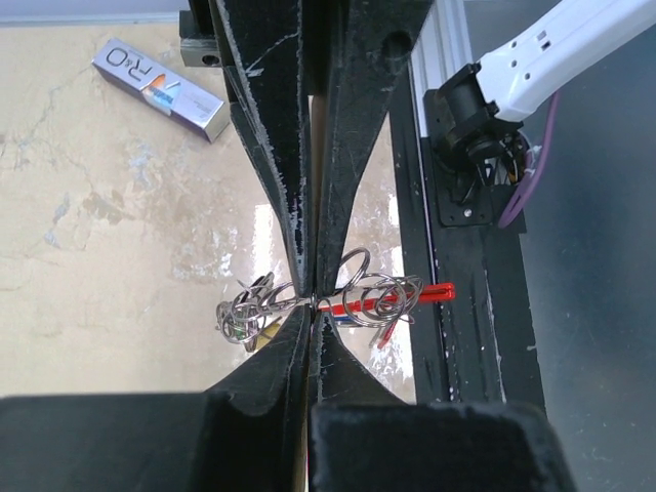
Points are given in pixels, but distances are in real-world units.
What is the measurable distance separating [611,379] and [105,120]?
74.2 cm

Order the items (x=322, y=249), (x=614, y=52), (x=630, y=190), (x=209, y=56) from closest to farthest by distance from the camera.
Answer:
(x=322, y=249)
(x=209, y=56)
(x=630, y=190)
(x=614, y=52)

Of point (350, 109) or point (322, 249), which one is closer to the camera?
point (350, 109)

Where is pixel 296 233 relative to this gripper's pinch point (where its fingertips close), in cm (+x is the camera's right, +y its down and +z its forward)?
(-0.3, -2.9, -2.9)

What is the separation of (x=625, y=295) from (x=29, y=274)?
759 mm

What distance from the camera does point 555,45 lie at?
1.107 feet

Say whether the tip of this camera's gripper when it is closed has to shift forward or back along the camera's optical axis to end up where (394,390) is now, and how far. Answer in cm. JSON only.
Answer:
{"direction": "forward", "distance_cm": 33.1}

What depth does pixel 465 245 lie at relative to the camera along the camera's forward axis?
517 mm

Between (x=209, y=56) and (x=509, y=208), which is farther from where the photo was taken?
(x=509, y=208)

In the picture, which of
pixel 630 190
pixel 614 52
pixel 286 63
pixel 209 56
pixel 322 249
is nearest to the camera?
pixel 286 63

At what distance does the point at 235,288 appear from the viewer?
19.78 inches

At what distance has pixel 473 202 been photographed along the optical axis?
0.52 metres

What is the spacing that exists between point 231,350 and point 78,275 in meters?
0.22

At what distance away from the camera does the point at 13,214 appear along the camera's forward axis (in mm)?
518

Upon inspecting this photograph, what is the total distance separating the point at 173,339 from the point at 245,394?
18.03 inches

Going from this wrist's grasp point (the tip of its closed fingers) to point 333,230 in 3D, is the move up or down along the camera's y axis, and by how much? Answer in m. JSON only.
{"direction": "up", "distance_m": 0.030}

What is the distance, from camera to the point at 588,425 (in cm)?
46.7

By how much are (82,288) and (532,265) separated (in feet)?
1.88

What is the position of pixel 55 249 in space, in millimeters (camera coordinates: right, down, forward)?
(-359, 0, 509)

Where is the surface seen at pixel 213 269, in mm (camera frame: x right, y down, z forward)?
(-154, 25, 508)

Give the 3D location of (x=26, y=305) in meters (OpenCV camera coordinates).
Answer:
(-0.384, 0.071, 0.492)

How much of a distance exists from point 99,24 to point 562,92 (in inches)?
27.18

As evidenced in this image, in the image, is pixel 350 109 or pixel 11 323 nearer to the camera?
pixel 350 109

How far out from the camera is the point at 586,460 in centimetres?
45.8

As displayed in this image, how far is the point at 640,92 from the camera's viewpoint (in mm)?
572

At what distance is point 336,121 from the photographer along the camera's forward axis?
100 mm

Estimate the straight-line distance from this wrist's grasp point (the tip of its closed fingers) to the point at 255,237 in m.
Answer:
0.38
